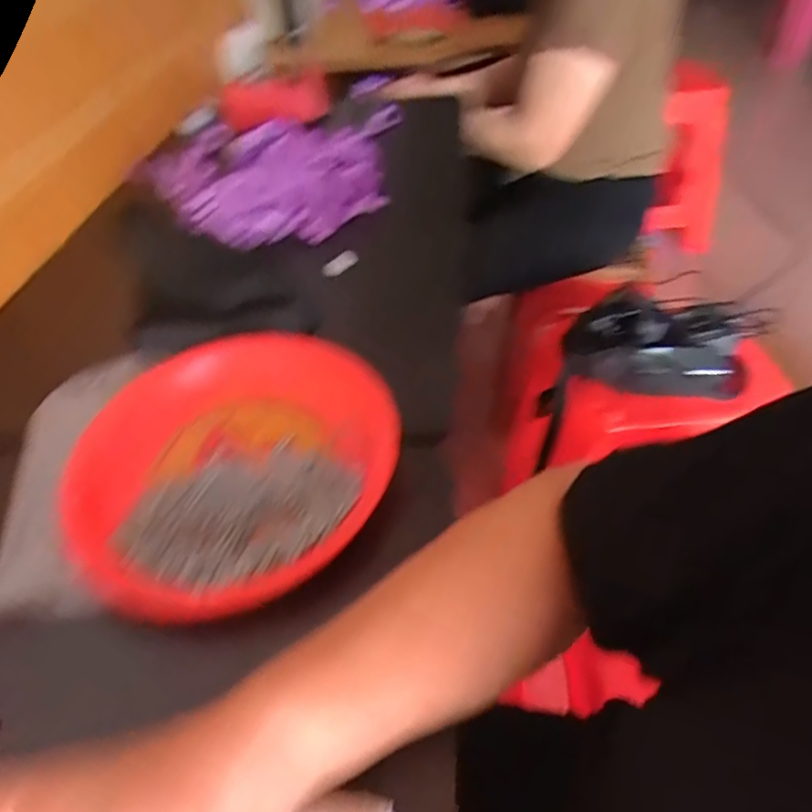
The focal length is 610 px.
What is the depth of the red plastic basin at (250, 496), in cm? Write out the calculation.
Opposite edges: (61, 478), (392, 476)
True size ≈ 23.1 cm
Size in the image = √((392 - 61)² + (478 - 476)²) = 331 px
Depth = focal length · true size / size in the image = 610 · 23.1 / 331 = 42.6 cm
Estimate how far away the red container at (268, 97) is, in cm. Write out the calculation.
Opposite edges: (220, 109), (330, 94)
True size ≈ 17.1 cm
Size in the image = √((330 - 220)² + (109 - 94)²) = 111 px
Depth = focal length · true size / size in the image = 610 · 17.1 / 111 = 94.0 cm
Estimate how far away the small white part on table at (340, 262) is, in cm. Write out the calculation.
Opposite edges: (324, 276), (356, 254)
True size ≈ 4.2 cm
Size in the image = √((356 - 324)² + (276 - 254)²) = 39 px
Depth = focal length · true size / size in the image = 610 · 4.2 / 39 = 65.7 cm
